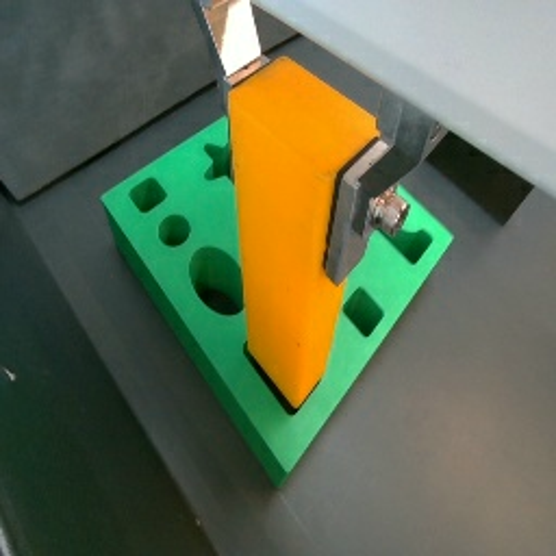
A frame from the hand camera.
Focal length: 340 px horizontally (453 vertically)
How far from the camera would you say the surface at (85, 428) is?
roughly 25.7 cm

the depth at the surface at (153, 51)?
roughly 39.9 cm

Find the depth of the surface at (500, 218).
roughly 40.3 cm

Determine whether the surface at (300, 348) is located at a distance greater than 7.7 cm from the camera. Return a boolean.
true

